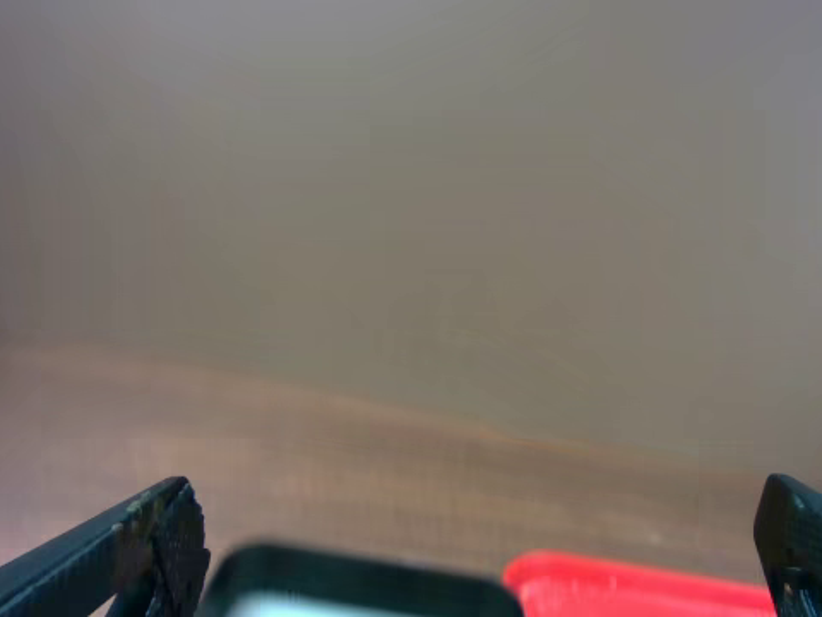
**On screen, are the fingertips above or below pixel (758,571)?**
above

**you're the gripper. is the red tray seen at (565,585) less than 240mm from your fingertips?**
no

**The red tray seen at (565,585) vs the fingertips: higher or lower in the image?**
lower

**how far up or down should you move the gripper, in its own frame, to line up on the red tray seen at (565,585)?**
306mm down

